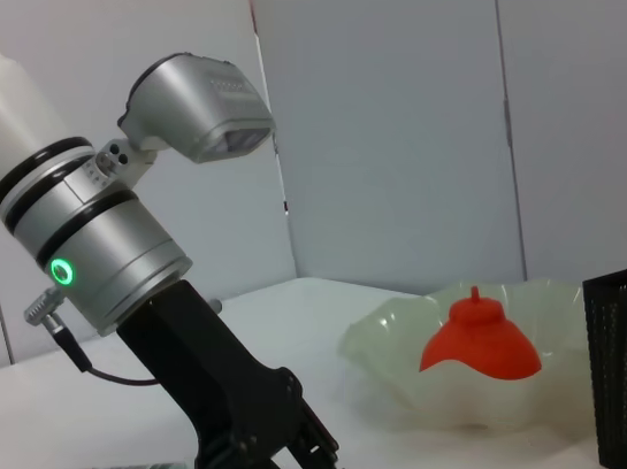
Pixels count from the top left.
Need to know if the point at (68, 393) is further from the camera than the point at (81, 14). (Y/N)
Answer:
N
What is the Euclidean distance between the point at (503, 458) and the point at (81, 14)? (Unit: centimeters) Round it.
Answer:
70 cm
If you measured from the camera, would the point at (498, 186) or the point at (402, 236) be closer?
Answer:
the point at (498, 186)
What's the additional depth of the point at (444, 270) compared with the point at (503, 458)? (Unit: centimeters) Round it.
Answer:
39 cm
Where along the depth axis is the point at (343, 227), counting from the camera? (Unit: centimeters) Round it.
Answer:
94 cm
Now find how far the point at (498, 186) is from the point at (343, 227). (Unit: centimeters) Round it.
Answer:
26 cm
